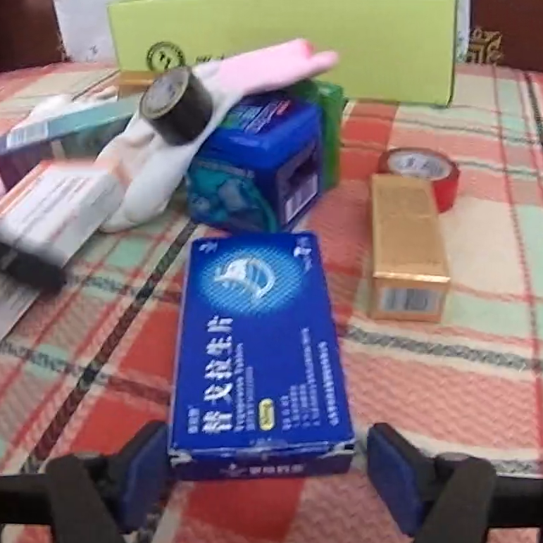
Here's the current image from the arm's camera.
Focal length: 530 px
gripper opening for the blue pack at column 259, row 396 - 5.6 centimetres
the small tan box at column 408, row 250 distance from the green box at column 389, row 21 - 22.0 centimetres
